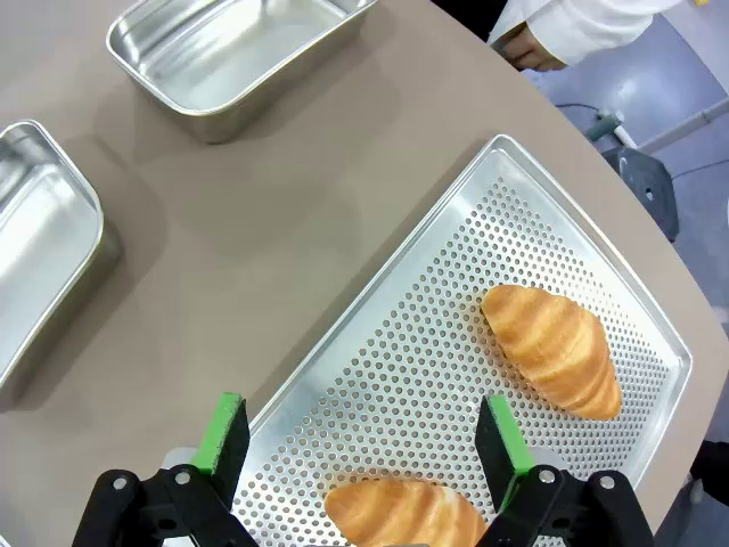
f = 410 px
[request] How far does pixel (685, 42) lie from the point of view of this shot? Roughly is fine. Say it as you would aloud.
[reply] one hundred ninety-six centimetres
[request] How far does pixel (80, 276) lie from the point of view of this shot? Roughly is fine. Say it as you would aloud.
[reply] nineteen centimetres
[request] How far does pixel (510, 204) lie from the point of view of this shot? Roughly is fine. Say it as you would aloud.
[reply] thirty centimetres
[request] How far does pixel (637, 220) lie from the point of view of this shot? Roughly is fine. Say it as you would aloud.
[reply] thirty-four centimetres
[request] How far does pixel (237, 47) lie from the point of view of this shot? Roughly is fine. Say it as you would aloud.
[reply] twenty-eight centimetres
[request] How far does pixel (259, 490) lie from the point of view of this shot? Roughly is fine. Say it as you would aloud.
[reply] twenty-four centimetres
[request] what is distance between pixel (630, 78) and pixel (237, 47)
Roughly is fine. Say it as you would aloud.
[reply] two hundred nineteen centimetres
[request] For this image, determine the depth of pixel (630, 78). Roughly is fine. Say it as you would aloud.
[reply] one hundred sixty-four centimetres
